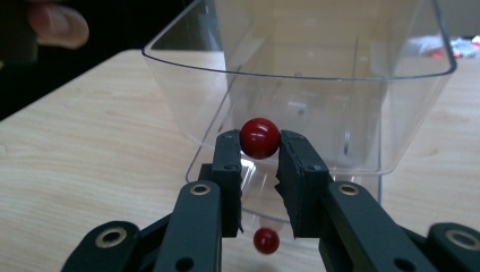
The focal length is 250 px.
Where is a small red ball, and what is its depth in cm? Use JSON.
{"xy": [258, 132], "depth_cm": 10.3}
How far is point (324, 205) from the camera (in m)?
0.073
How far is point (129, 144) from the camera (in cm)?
30.6
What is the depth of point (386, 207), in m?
0.205
